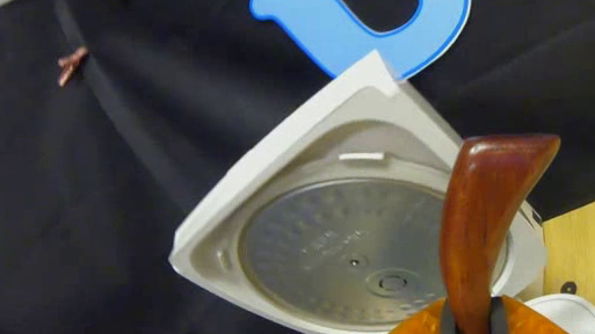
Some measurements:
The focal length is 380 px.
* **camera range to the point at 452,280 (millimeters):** 105
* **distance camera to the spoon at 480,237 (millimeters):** 96
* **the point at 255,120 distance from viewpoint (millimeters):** 651
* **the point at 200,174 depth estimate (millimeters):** 726
